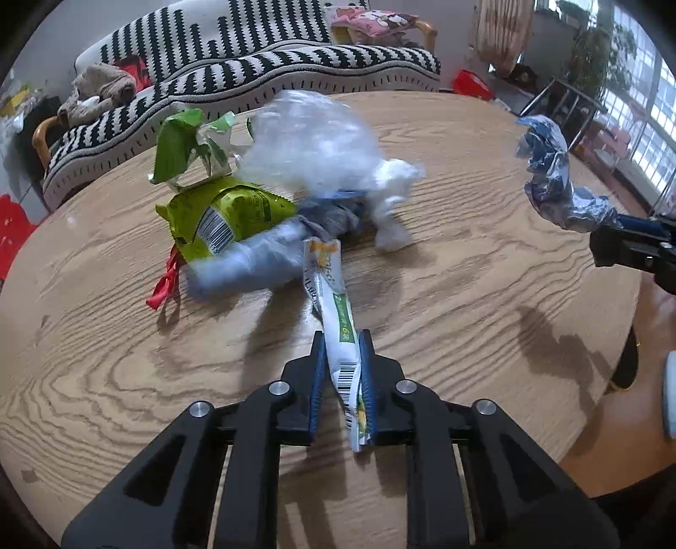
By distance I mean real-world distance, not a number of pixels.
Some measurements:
Question: How far does the spot at [399, 355] sit from the spot at [428, 404]?
Answer: 62 mm

Question: From where this photo was taken, how far away is the spot at [220, 142]?
Answer: 131 mm

Question: What is the depth value of the spot at [163, 133]?
Answer: 101 mm

Question: Check the photo: how much farther is the spot at [213, 81] than the spot at [300, 433]?
Answer: 498 mm

